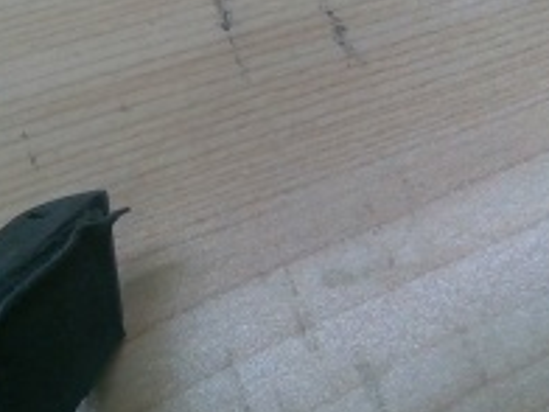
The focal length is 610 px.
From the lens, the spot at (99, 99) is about 12.2 centimetres away.
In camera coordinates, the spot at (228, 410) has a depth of 9.5 centimetres.
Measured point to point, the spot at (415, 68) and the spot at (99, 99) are 6.3 centimetres apart.
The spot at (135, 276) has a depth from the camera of 10.6 centimetres.
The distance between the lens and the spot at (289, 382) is 9.6 centimetres.
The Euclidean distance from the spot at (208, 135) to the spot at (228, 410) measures 4.9 centimetres.
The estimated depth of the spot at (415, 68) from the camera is 11.8 centimetres.
